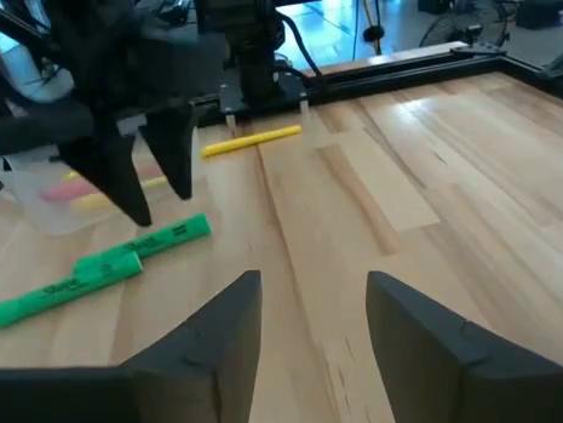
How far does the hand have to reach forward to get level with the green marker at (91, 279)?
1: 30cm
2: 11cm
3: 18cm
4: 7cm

3

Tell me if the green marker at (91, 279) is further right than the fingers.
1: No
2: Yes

1

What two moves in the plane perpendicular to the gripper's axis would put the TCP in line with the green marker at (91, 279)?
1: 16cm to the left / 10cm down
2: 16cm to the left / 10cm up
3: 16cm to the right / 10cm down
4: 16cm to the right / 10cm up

1

